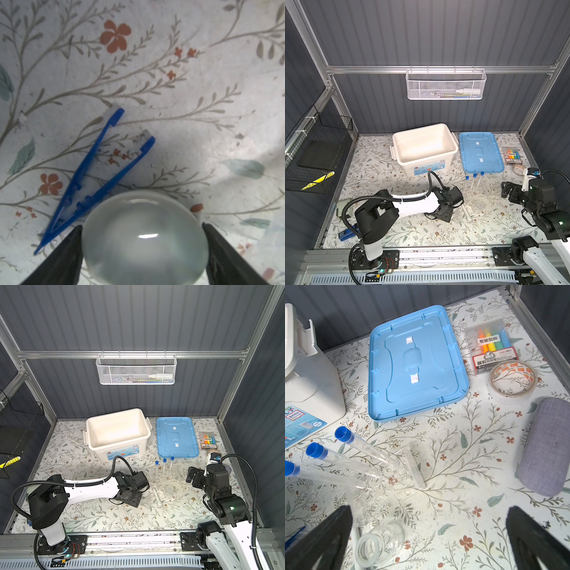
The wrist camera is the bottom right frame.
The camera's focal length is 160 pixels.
left/right shift for the blue-capped test tubes seen at 315,450: left: 130 millimetres
the blue-capped test tubes seen at 315,450 forward separation from fingertips along the approach axis: 93 millimetres
